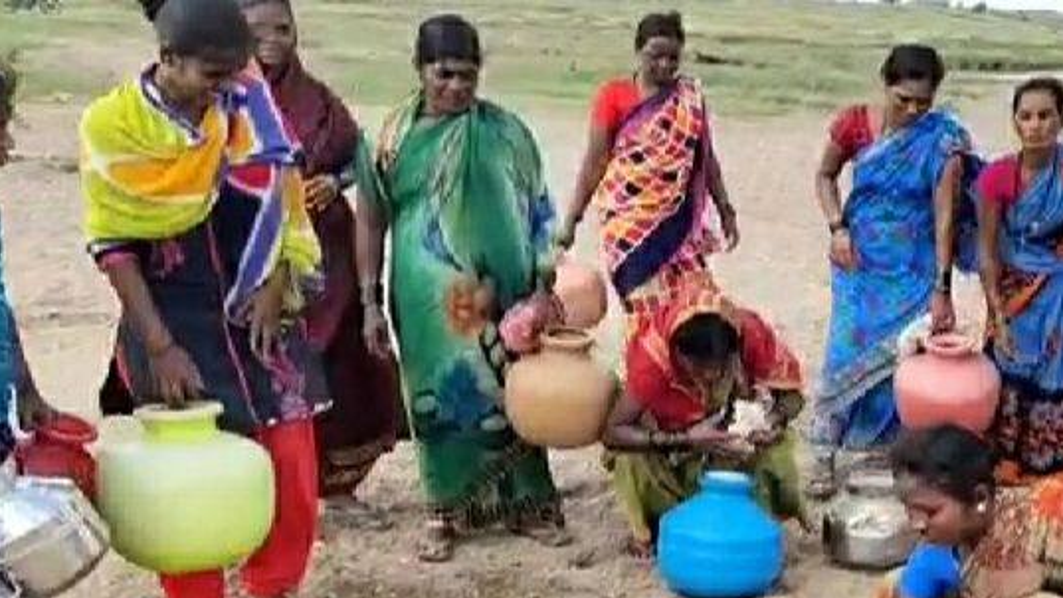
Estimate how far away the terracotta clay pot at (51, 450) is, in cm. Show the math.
Endpoints: (86, 419), (86, 495)
Physical size: about 15.8 cm
Apparent size = 495 - 419 = 76 px
Focal length: about 1840 px
Depth = focal length * physical size / apparent size = 1840 * 15.8 / 76 = 382.5 cm
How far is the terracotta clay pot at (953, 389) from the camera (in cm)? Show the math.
Endpoints: (893, 383), (1000, 383)
Physical size: about 31.2 cm
Apparent size = 1000 - 893 = 107 px
Depth = focal length * physical size / apparent size = 1840 * 31.2 / 107 = 536.5 cm
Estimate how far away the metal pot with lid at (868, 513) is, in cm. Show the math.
Endpoints: (869, 468), (869, 570)
Physical size: about 29.3 cm
Apparent size = 570 - 468 = 102 px
Depth = focal length * physical size / apparent size = 1840 * 29.3 / 102 = 528.5 cm
